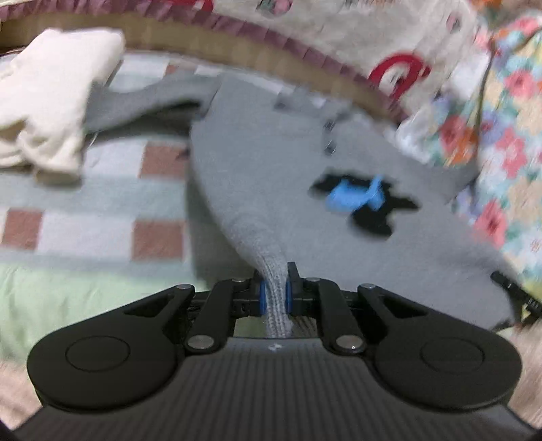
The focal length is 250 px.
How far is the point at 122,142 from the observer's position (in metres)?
0.337

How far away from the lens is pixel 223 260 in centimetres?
32.2

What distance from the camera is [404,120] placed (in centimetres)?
78.3

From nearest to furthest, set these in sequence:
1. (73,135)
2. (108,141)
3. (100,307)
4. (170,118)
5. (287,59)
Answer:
1. (100,307)
2. (73,135)
3. (108,141)
4. (170,118)
5. (287,59)

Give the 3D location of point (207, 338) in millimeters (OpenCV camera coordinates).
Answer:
(-18, 35, 62)

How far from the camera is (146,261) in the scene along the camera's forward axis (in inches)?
10.86

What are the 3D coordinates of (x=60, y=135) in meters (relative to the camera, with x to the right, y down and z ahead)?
(-0.277, -0.098, 0.234)

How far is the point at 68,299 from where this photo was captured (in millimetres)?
207

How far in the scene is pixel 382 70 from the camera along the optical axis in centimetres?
60.8

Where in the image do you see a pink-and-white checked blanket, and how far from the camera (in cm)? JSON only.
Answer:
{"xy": [101, 216], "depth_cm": 27.3}

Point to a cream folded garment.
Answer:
(50, 101)

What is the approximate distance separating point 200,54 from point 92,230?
0.509 m

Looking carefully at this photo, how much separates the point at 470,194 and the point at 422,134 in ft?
0.921

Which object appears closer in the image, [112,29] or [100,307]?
[100,307]

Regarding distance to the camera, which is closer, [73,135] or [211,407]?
[211,407]

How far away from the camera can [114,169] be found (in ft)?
1.019

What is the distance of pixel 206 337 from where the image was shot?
0.062 meters

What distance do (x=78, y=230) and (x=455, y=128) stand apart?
1.075m

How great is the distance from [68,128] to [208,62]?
41.0 centimetres
